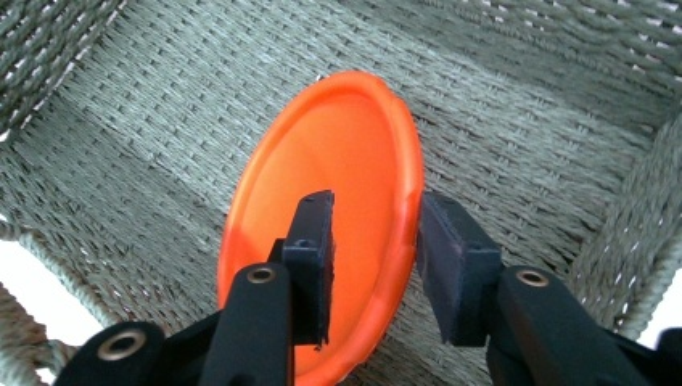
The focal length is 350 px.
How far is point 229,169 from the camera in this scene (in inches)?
9.31

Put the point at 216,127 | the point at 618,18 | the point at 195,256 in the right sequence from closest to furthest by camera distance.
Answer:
the point at 618,18
the point at 195,256
the point at 216,127

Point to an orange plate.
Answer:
(322,161)

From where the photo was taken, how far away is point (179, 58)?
26.7cm

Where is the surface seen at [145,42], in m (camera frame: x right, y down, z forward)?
(-0.155, -0.120, 0.276)

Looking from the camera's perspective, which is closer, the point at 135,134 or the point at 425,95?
the point at 425,95

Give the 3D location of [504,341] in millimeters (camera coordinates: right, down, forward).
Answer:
(31, 28, 65)

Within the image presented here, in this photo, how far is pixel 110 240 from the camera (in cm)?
23.0

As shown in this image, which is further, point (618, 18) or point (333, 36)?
point (333, 36)

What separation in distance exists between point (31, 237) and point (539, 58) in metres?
0.29

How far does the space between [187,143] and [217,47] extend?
78 millimetres

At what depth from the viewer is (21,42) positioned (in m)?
0.24

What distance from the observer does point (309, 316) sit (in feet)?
0.24

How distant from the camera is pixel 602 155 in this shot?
0.633 feet

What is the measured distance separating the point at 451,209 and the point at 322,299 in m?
0.04

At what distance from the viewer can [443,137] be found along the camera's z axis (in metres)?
0.21

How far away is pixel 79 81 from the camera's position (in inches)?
10.98

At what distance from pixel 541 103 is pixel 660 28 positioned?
58 millimetres

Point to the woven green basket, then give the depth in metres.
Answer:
[523,121], 0.204 metres
